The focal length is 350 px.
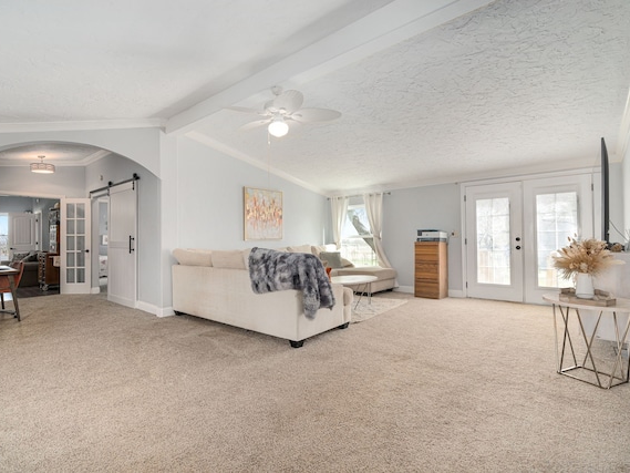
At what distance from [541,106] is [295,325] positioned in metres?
3.56

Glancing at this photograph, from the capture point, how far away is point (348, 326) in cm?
419

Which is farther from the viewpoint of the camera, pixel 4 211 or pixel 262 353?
pixel 4 211

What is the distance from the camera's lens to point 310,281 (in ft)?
11.1

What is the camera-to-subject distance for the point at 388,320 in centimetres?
454

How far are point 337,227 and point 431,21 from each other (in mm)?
5774

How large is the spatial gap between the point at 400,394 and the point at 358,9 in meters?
2.77

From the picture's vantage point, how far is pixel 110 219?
5957 mm

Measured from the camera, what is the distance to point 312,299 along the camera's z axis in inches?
132

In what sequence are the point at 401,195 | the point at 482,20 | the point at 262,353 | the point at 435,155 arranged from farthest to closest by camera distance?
the point at 401,195 → the point at 435,155 → the point at 262,353 → the point at 482,20

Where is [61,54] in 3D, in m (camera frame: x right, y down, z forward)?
(-2.16, -1.54, 2.88)

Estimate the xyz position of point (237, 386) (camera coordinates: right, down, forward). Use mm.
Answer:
(-566, 1084, 2502)

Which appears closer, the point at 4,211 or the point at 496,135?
the point at 496,135

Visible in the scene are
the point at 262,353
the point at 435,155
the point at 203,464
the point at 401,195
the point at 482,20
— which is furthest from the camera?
the point at 401,195

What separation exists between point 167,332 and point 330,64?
10.8 feet

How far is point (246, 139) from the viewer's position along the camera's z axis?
17.7ft

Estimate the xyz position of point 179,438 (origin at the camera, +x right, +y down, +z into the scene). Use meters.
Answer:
(-0.73, 1.08, 1.84)

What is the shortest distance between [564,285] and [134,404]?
618 cm

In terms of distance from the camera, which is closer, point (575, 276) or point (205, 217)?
point (575, 276)

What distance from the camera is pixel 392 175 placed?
21.7ft

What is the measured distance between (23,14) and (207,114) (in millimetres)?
1945

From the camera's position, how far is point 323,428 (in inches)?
76.6

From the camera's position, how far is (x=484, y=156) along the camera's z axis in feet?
17.8
